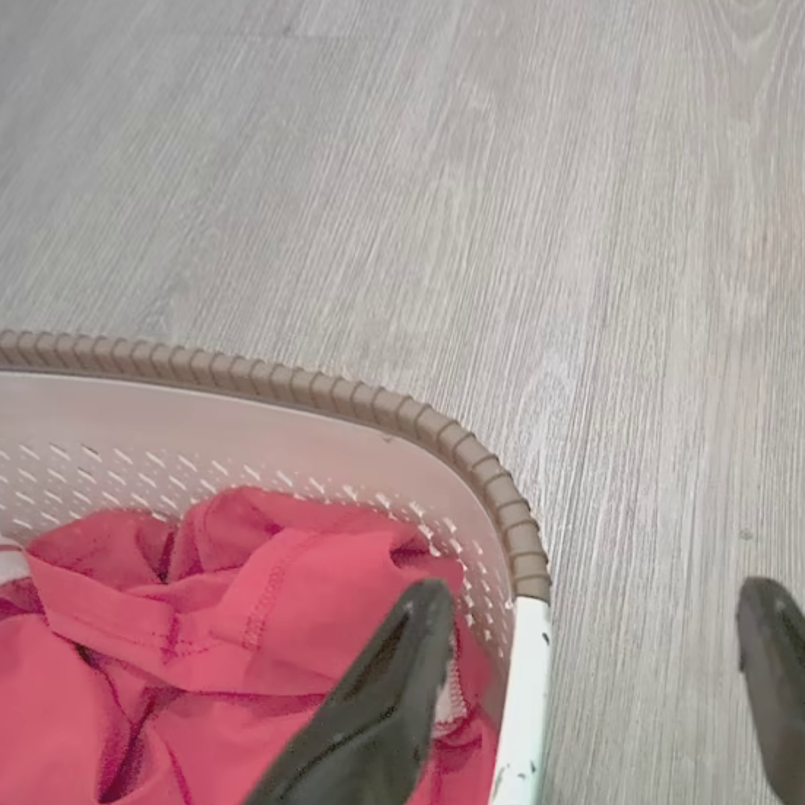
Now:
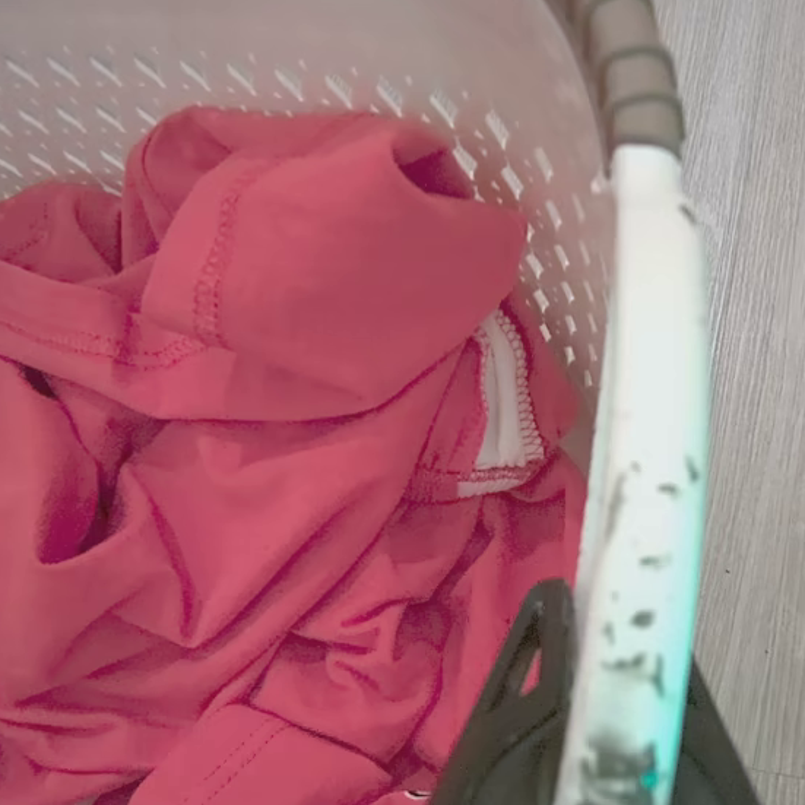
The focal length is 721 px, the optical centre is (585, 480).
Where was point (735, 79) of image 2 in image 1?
[589, 223]
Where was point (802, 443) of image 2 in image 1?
[683, 653]
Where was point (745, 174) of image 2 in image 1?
[602, 320]
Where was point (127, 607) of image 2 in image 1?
moved
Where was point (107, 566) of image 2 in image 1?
moved
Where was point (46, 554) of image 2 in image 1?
moved
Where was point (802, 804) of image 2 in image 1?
out of view
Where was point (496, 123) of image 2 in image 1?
moved
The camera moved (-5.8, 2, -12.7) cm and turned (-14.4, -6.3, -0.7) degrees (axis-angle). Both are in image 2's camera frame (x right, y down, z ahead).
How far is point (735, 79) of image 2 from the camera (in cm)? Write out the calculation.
Same point in image 1: (589, 223)
Lens distortion: small
Corrected for the turn = (589, 223) rotated by (14.4, 6.3, 0.7) degrees = (680, -9)
Shift in y = -9 − 79 = -88 px
Pixels from centre = -9 − 480 = -489 px
Depth = (focal length × move down − pixels from centre × move ahead) / shift = (721 × 2 − (-489) × (-12.7)) / (-88) = (1442 − 6210.3) / (-88) = -4768.3 / (-88) = 54.2 cm
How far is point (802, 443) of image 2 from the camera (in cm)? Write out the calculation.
Same point in image 1: (683, 653)
Lens distortion: small
Corrected for the turn = (683, 653) rotated by (14.4, 6.3, 0.7) degrees = (761, 472)
Shift in x = 761 − 802 = -41 px
Pixels from centre = 761 − 585 = 176 px
Depth = (focal length × move right − pixels from centre × move ahead) / shift = (721 × (-5.8) − 176 × (-12.7)) / (-41) = (-4181.8 − (-2235.2)) / (-41) = -1946.6 / (-41) = 47.5 cm
